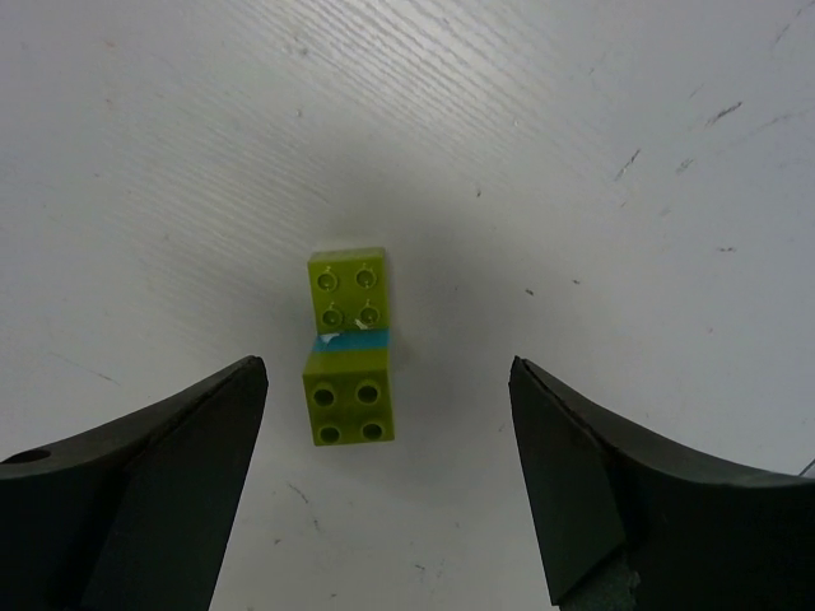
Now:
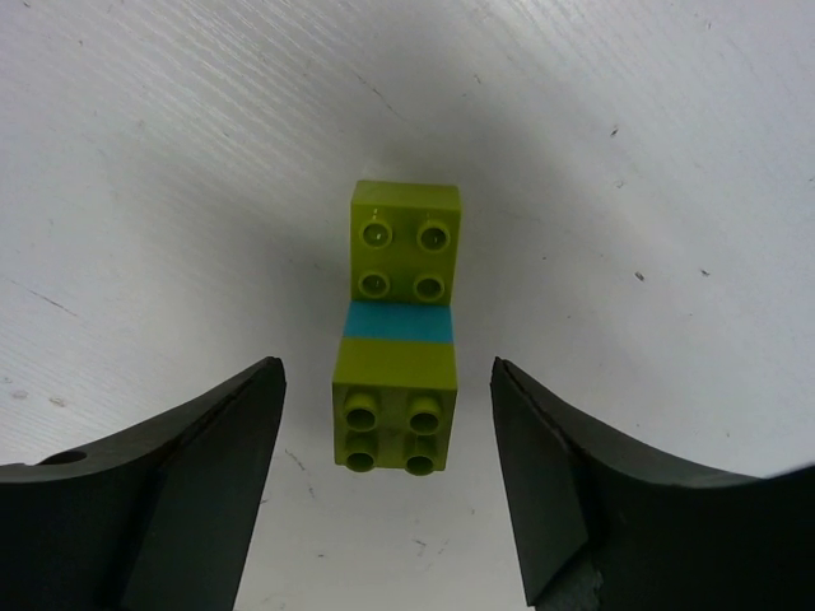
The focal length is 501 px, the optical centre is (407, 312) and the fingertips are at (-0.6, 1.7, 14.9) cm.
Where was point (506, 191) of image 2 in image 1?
[417, 245]
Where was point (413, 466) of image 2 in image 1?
[369, 435]
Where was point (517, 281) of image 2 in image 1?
[441, 309]
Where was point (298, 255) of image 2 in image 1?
[278, 311]
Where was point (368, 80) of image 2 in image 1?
[313, 187]
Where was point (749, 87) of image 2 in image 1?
[556, 153]
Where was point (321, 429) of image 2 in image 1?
[314, 453]
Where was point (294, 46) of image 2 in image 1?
[261, 173]
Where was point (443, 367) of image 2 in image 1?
[379, 359]
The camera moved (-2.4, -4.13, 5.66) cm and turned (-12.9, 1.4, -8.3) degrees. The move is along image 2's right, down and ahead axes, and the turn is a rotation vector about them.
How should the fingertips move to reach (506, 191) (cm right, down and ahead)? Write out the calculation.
Match in image 1: (417, 245)
Lens distortion: small
Without the rotation = (417, 245) rotated by (12.9, -1.4, 8.3) degrees = (424, 126)
Disparity in x = 424 - 506 = -82 px
Pixels from centre = 424 - 407 = 17 px
Depth = (focal length * move right - pixels from centre * move ahead) / disparity = (501 * (-2.4) - 17 * 5.66) / (-82) = (-1202.4 - 96.22) / (-82) = -1298.62 / (-82) = 15.8 cm
Right of the camera = (x - centre x) * depth / focal length = (506 - 407) * 15.8 / 501 = 3.1 cm
Down from the camera = (y - centre y) * depth / focal length = (191 - 312) * 15.8 / 501 = -3.8 cm
Offset = (right, down, depth) - fingertips = (3.1, -3.8, 15.8) - (-0.6, 1.7, 14.9) = (3.7, -5.5, 0.9) cm
If I closed now, would that point be between the fingertips? no
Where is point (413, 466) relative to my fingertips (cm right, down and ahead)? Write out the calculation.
Match in image 1: (369, 435)
Lens distortion: small
Without the rotation = (369, 435) rotated by (12.9, -1.4, 8.3) degrees = (349, 313)
Disparity in y = 313 - 466 = -153 px
Pixels from centre = 313 - 312 = 1 px
Depth = (focal length * move down - pixels from centre * move ahead) / disparity = (501 * (-4.13) - 1 * 5.66) / (-153) = (-2069.13 - 5.66) / (-153) = -2074.79 / (-153) = 13.6 cm
Right of the camera = (x - centre x) * depth / focal length = (413 - 407) * 13.6 / 501 = 0.2 cm
Down from the camera = (y - centre y) * depth / focal length = (466 - 312) * 13.6 / 501 = 4.2 cm
Offset = (right, down, depth) - fingertips = (0.2, 4.2, 13.6) - (-0.6, 1.7, 14.9) = (0.8, 2.5, -1.3) cm
If I closed now, would that point be between the fingertips? maybe
